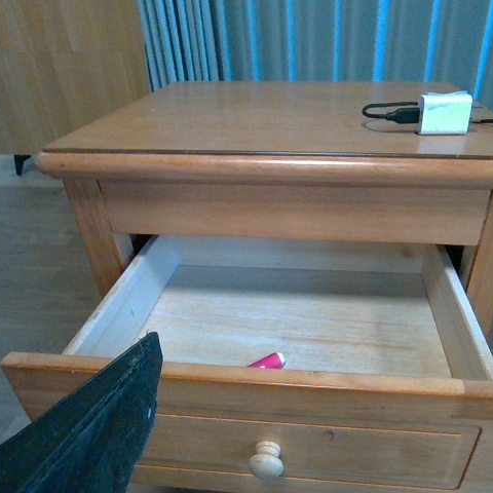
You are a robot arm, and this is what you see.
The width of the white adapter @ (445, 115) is 4.9 cm.
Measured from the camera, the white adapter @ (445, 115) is 39.9 cm away.
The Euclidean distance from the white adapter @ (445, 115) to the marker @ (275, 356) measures 29.0 cm.
